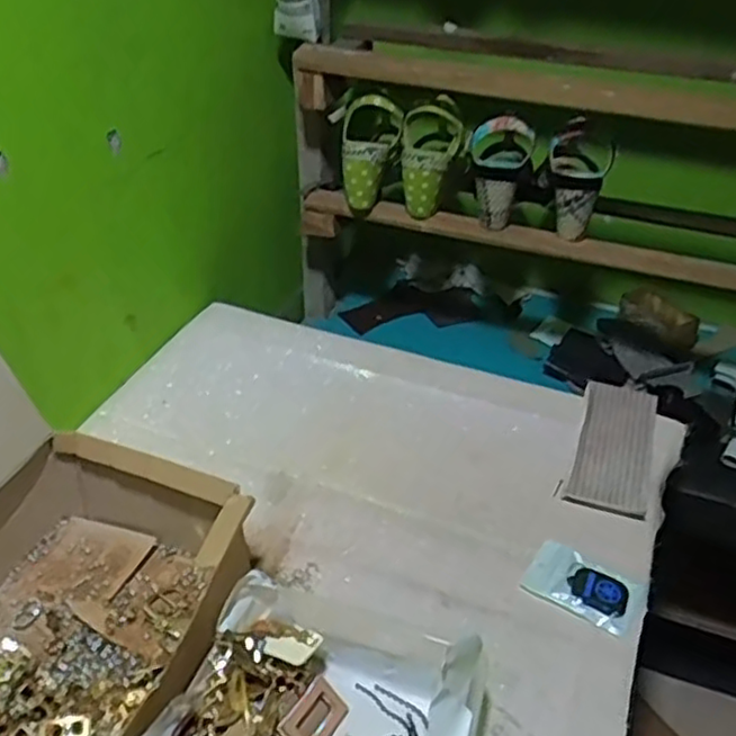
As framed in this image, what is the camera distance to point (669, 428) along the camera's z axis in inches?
32.90

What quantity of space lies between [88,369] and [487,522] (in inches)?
17.66

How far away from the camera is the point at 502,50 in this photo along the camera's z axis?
0.960 metres

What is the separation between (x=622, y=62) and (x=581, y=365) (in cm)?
41.0

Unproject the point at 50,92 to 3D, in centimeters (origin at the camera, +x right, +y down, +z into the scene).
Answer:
(-28.6, -24.7, 68.8)

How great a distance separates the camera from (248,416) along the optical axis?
0.840 meters

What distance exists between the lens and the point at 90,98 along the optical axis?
731mm

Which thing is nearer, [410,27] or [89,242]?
[89,242]

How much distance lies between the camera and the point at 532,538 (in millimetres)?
717

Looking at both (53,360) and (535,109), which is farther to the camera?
(535,109)

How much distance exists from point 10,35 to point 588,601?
27.02 inches

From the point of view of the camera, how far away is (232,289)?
3.464ft

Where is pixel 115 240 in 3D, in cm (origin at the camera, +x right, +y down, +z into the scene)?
(-27.0, -13.7, 81.7)

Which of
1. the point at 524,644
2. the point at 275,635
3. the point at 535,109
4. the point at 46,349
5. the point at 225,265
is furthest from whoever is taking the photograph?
the point at 225,265

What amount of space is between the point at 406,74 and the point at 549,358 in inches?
17.31

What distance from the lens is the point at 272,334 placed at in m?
0.948

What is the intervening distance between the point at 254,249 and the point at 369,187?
20.5 centimetres

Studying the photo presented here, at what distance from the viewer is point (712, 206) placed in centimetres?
109.2

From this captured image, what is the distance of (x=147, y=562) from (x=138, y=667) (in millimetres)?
115

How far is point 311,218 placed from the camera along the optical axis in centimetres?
107.0

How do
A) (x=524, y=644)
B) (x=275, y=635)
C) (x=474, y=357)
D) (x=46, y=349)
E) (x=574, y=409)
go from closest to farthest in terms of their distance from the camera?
(x=275, y=635) < (x=524, y=644) < (x=46, y=349) < (x=574, y=409) < (x=474, y=357)

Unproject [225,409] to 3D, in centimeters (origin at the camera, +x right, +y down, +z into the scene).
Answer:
(-15.9, 4.6, 85.1)

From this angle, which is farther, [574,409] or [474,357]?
[474,357]
